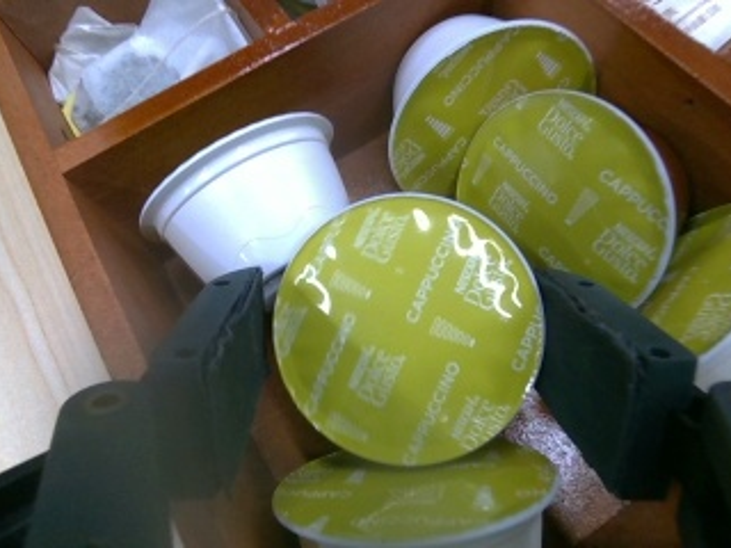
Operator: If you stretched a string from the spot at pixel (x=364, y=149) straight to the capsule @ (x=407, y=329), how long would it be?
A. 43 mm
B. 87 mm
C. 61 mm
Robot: B. 87 mm
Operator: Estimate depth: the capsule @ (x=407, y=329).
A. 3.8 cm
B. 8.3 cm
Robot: B. 8.3 cm
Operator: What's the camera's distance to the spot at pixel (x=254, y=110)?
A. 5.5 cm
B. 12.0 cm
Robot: B. 12.0 cm
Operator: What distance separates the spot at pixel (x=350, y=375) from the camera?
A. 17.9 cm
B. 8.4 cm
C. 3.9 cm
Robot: B. 8.4 cm
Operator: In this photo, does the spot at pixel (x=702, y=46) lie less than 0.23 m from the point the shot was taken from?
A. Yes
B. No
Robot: A. Yes
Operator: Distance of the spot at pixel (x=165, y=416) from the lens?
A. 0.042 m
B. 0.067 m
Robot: B. 0.067 m
